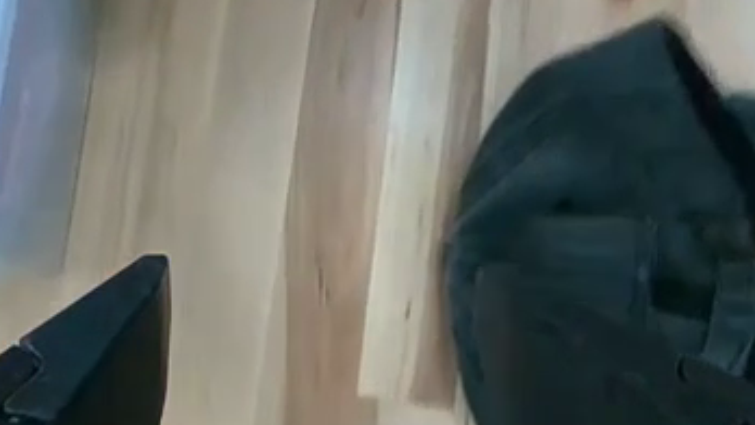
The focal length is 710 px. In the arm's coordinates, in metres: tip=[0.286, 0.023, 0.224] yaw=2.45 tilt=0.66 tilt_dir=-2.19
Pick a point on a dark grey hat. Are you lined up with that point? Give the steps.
Dark grey hat: pixel (688, 280)
Where the gripper would land if lowered straight down: (334, 366)
Offset right in the image ≈ 0.162 m
Offset up in the image ≈ 0.035 m
Image right, in the arm's axes = (cos(yaw), sin(yaw)) = (cos(2.45), sin(2.45)) = (-0.770, 0.638)
Image up, in the arm's axes = (-sin(yaw), cos(yaw)) = (-0.638, -0.770)
Move = offset right · image right + offset up · image up = 0.162 · (-0.770, 0.638) + 0.035 · (-0.638, -0.770) = (-0.147, 0.076) m
Goal = tip + move = (0.286, 0.023) + (-0.147, 0.076) = (0.139, 0.099) m
Distance to move = √((-0.147)² + 0.076²) = 0.165 m
Lined up (within 0.02 m)? 0.165 ≥ 0.02, so no
